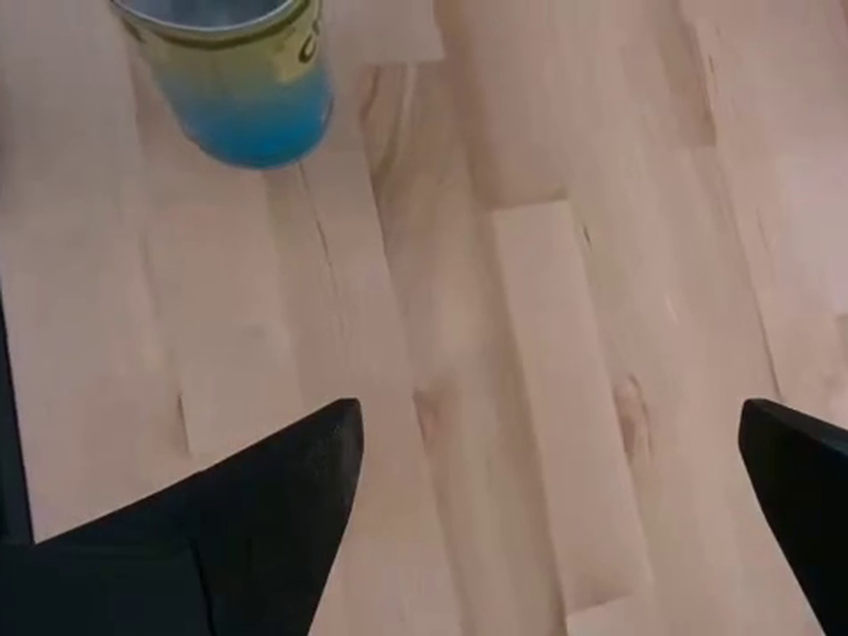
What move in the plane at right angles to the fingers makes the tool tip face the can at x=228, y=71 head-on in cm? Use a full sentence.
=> Before approaching the can at x=228, y=71, the arm must first move 9.9 centimeters left and 6.7 centimeters up.
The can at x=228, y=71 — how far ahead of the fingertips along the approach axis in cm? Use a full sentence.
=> For the fingertips to be even with the can at x=228, y=71, the arm must advance 10.0 centimeters.
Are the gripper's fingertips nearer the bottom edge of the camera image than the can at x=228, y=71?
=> Yes.
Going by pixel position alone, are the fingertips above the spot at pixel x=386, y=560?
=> Yes.
